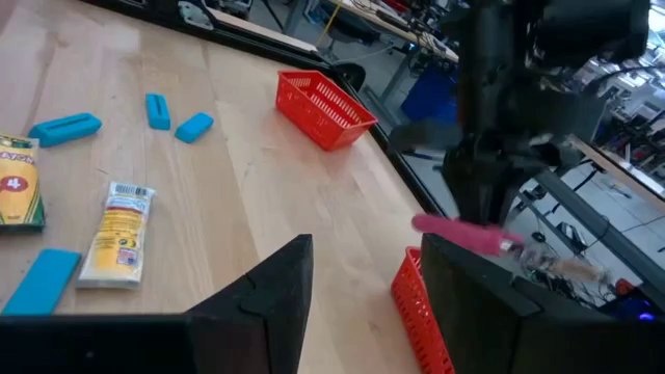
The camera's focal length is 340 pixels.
**Say how far the tool tip is from the light-blue block at column 190, row 130. [m] Digits only.**
0.356

**Say how far the tool tip is from the blue block at column 35, row 297. [m] Digits only.**
0.231

**Say how far the tool tip is from the yellow packet at column 111, row 269. [m] Digits only.**
0.219

